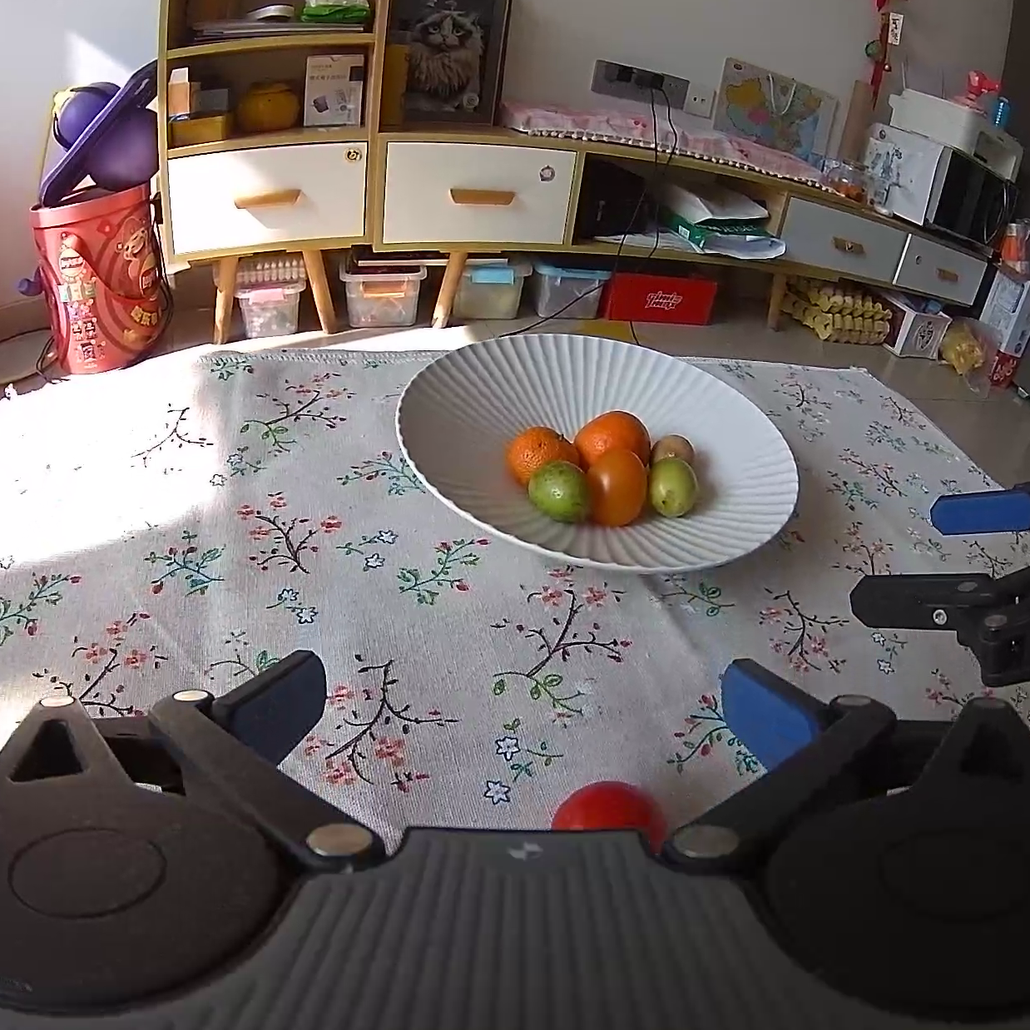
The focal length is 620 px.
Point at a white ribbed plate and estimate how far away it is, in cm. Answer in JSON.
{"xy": [453, 398], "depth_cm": 33.5}
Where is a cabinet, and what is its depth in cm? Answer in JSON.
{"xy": [378, 190], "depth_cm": 97.1}
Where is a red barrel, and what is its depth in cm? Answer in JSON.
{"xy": [99, 282], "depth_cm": 87.0}
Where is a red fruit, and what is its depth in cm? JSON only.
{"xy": [608, 806], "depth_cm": 17.3}
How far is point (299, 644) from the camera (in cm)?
23.0
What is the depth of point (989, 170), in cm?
119.5
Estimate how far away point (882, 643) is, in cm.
27.5
